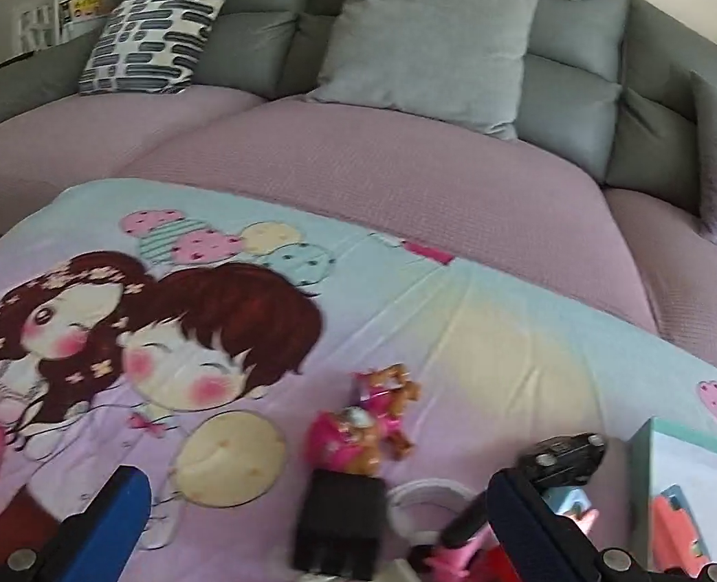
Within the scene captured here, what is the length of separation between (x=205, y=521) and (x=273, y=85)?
1.016 m

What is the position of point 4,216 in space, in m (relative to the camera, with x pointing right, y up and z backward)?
(-0.698, 0.186, -0.624)

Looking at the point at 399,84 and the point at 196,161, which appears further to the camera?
the point at 399,84

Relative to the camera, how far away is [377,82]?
0.731 meters

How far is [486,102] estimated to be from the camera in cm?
71.5

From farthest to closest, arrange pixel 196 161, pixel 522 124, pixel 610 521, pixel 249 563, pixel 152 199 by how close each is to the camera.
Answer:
pixel 522 124
pixel 196 161
pixel 152 199
pixel 610 521
pixel 249 563

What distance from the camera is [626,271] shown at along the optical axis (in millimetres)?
476

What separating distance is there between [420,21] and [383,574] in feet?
2.840

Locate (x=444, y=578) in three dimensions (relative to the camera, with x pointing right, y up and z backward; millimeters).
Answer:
(42, -127, -156)

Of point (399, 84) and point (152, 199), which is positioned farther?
point (399, 84)

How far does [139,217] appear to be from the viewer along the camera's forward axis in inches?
15.23

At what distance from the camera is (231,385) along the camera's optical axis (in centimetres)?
25.2

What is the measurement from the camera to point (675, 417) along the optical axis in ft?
0.890

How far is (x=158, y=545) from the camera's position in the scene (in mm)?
168

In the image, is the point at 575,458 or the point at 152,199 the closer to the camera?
the point at 575,458

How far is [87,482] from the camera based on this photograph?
7.33 inches

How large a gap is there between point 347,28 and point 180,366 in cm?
77.1

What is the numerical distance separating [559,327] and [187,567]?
0.329 metres

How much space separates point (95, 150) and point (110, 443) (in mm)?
614

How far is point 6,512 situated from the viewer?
15.4cm

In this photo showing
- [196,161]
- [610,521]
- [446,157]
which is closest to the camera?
[610,521]

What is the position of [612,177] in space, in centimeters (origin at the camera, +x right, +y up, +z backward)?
(57.6, 27.5, -81.3)

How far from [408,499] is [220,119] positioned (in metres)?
0.727
